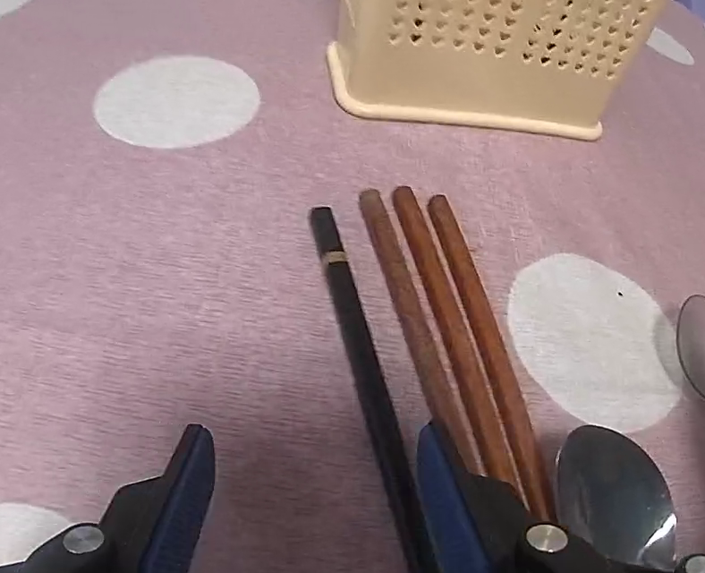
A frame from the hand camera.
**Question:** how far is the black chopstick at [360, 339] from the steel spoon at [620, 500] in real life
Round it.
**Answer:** About 3 in.

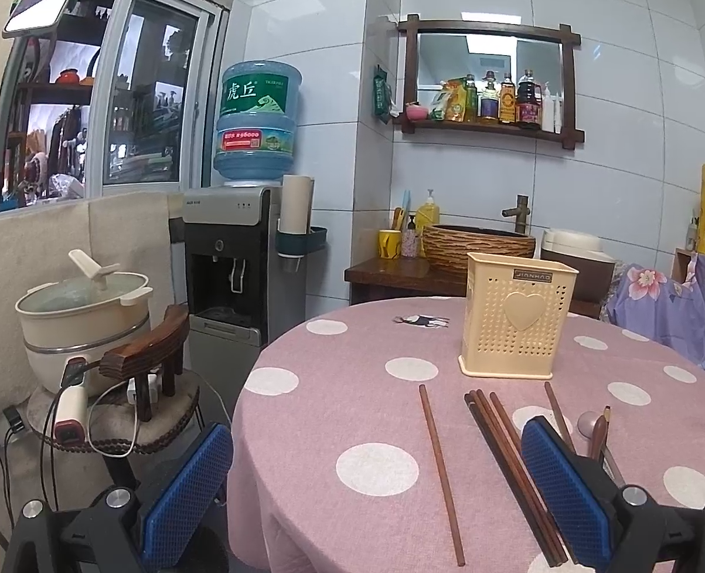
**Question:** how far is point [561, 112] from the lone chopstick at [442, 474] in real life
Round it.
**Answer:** About 57 in.

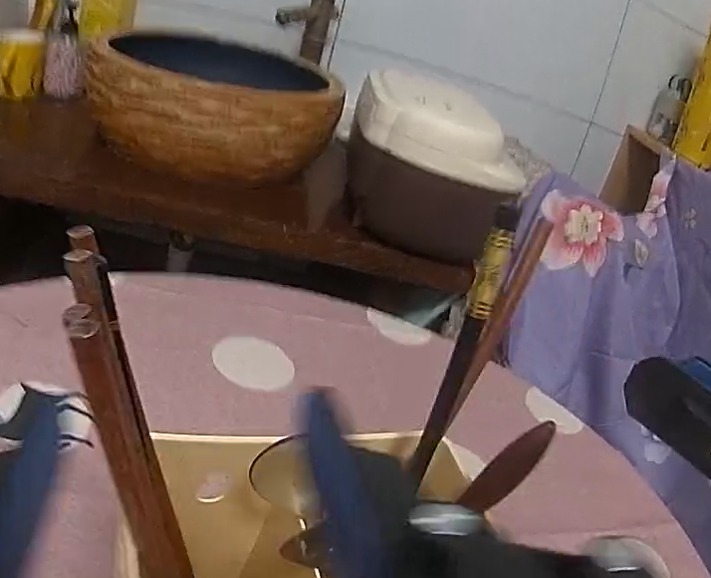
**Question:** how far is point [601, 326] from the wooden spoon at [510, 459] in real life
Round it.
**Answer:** About 27 in.

